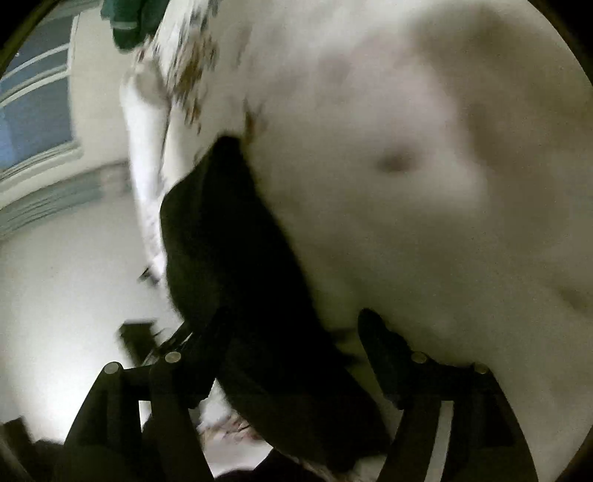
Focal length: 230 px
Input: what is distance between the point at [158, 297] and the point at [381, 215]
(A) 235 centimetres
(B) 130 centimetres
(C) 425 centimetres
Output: (A)
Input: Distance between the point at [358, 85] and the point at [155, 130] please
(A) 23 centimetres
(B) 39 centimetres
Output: (B)
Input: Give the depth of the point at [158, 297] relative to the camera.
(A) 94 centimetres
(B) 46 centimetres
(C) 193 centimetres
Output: (C)
